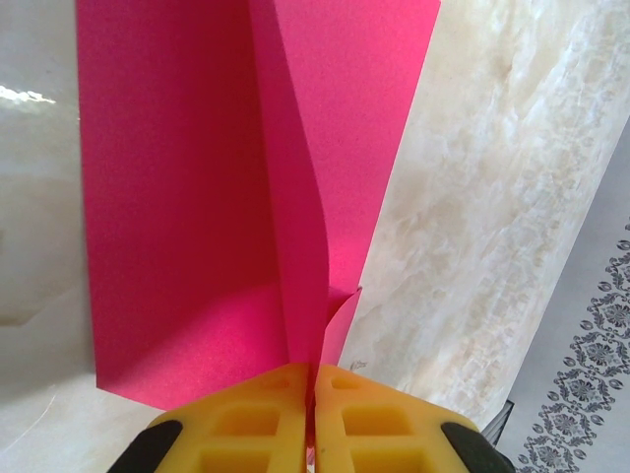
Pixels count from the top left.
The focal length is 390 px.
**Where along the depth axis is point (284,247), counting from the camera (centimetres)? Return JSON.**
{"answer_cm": 11.2}

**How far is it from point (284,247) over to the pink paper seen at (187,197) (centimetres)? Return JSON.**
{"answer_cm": 3.5}

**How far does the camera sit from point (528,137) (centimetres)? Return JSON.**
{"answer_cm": 23.2}

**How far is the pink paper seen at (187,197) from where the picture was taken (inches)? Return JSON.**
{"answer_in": 3.4}

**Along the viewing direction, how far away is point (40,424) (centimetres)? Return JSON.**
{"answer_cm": 8.4}

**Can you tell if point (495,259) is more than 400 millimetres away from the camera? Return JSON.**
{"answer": false}

